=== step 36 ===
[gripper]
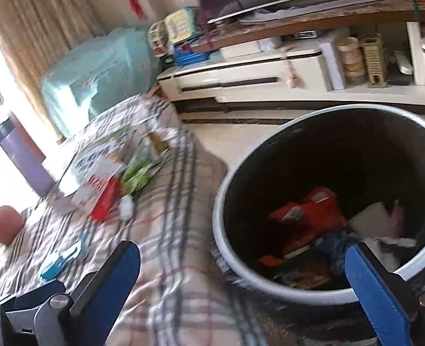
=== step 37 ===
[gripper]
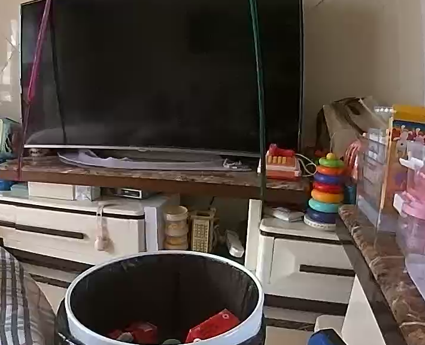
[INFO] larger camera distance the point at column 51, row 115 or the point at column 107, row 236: the point at column 51, row 115
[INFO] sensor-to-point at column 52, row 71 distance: 1449 millimetres
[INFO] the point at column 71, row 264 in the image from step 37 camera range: 1368 millimetres
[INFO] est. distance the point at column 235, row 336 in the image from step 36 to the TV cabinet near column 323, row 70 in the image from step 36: 1066 millimetres
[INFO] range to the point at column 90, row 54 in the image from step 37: 1404 millimetres
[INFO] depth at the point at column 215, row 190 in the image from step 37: 1222 millimetres
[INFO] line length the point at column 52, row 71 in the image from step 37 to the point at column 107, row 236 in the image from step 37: 757 millimetres
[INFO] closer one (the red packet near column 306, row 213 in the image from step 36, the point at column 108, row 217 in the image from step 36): the red packet near column 306, row 213 in the image from step 36
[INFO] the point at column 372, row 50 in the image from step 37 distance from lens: 1369 millimetres
